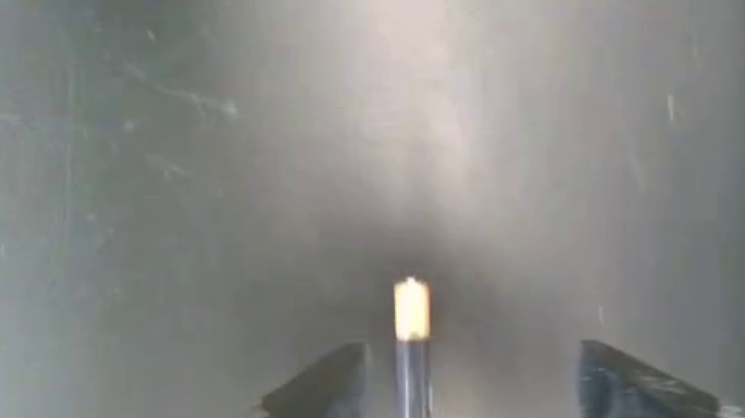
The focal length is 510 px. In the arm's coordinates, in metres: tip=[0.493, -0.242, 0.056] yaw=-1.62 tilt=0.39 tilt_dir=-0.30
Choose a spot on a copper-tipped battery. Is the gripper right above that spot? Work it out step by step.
Copper-tipped battery: at (412, 331)
Where the gripper would land: (441, 337)
Offset right in the picture ≈ -0.010 m
Offset up in the picture ≈ 0.003 m
Picture right, in the arm's axes = (cos(yaw), sin(yaw)) = (cos(-1.62), sin(-1.62)) = (-0.049, -0.999)
Picture up, in the arm's axes = (-sin(yaw), cos(yaw)) = (0.999, -0.049)
Move = offset right · picture right + offset up · picture up = -0.010 · (-0.049, -0.999) + 0.003 · (0.999, -0.049) = (0.003, 0.010) m
Target = tip + move = (0.493, -0.242) + (0.003, 0.010) = (0.496, -0.232) m
Length of the move = √(0.003² + 0.010²) = 0.010 m
Lined up (within 0.02 m)? 0.010 < 0.02, so yes
